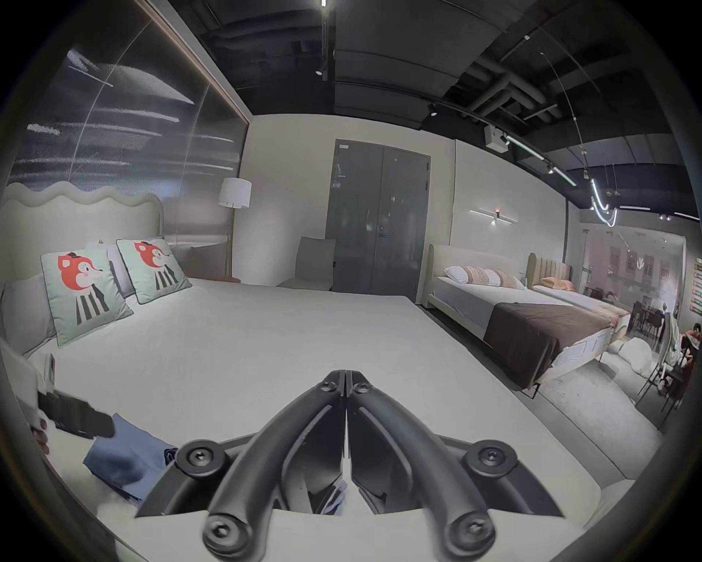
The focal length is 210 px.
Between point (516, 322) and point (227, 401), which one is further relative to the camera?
point (516, 322)

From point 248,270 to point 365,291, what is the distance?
172.6 cm

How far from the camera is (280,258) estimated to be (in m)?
2.781

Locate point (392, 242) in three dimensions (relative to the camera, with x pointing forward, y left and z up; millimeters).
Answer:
(2930, -603, 571)

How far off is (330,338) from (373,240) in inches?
92.65

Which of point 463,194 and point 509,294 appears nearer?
point 509,294

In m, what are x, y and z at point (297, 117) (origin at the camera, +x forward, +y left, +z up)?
(2.400, 0.801, 2.461)

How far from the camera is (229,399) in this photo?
35.3cm

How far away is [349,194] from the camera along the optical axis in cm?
273.1

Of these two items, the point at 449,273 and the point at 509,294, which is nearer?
the point at 509,294

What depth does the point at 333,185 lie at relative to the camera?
2.682 metres

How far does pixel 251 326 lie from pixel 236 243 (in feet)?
7.927

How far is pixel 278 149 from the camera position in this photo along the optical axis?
8.150ft

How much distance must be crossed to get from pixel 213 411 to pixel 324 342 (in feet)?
1.399

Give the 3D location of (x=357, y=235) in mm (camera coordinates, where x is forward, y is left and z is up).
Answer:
(2857, -93, 660)

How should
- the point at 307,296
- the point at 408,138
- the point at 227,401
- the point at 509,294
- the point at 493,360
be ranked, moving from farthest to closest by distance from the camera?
the point at 408,138 → the point at 509,294 → the point at 493,360 → the point at 307,296 → the point at 227,401

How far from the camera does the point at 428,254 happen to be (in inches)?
116.65

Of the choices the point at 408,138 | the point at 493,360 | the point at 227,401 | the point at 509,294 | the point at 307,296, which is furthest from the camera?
the point at 408,138

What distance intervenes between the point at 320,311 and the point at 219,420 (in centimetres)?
70.5

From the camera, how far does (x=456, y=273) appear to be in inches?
100.54

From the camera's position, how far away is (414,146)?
2.646 meters

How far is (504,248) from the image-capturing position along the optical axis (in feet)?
10.038

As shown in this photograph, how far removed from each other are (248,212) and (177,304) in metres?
2.199
